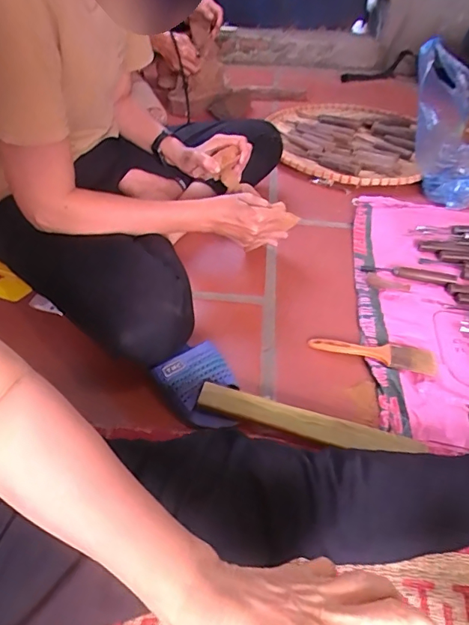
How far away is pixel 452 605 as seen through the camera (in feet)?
1.478

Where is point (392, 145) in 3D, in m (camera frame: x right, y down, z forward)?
(0.405, -0.430, 1.199)

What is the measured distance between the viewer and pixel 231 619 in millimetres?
258

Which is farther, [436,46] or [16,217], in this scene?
[436,46]

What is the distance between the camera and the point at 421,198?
3.286 feet

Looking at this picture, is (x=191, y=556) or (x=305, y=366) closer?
(x=191, y=556)

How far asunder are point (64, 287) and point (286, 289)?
0.363 m

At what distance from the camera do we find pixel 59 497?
29.7cm

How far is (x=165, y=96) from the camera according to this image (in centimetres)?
129.0

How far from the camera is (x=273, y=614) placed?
0.267 m

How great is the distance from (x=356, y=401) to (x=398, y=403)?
2.24 inches

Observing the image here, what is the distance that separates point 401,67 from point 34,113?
1323 mm

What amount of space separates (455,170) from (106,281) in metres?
0.753

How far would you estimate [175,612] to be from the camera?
26.0cm

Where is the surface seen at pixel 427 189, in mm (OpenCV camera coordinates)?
(417, -265, 1009)

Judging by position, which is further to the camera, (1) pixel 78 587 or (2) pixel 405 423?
(2) pixel 405 423

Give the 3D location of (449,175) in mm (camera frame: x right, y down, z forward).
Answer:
(454, -289, 986)

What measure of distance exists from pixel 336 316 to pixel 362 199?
0.373 m

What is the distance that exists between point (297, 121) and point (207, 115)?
0.829ft

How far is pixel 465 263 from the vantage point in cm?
85.2

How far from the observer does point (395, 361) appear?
0.670 meters

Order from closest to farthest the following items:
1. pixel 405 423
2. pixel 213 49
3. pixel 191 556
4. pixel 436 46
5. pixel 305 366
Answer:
pixel 191 556 < pixel 405 423 < pixel 305 366 < pixel 436 46 < pixel 213 49

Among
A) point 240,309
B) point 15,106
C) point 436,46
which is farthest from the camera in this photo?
point 436,46
